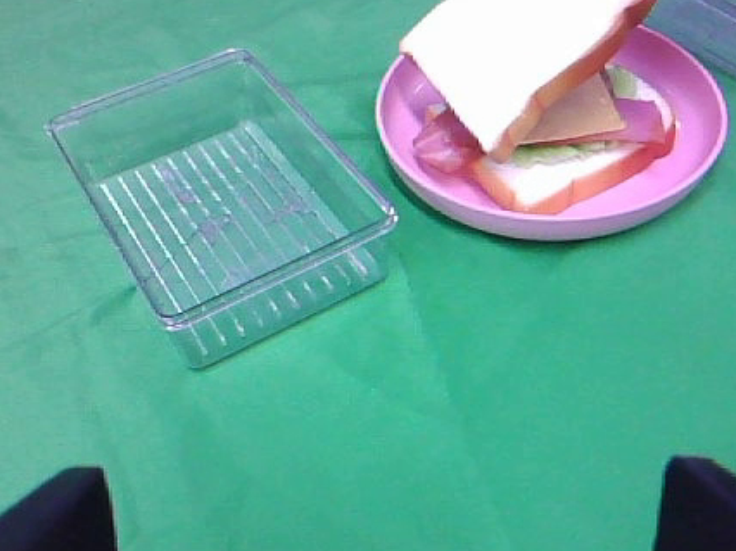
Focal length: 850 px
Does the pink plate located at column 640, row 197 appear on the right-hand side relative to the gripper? Yes.
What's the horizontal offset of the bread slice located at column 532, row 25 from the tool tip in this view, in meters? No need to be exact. Right 0.09 m.
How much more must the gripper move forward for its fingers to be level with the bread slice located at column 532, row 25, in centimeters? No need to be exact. 37 cm.
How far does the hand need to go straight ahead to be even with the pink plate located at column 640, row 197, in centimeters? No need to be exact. 38 cm.
